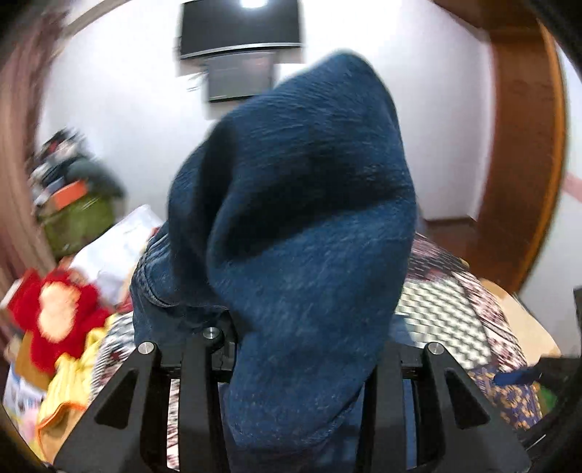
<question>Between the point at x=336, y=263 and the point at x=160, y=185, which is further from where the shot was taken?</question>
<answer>The point at x=160, y=185.</answer>
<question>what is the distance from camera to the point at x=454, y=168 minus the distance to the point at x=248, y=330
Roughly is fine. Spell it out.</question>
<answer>Fifty-six inches.</answer>
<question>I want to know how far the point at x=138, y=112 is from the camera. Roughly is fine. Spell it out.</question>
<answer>Forty-one inches.</answer>
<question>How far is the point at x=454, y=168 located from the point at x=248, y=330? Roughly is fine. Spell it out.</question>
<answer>Eighty-two inches.</answer>
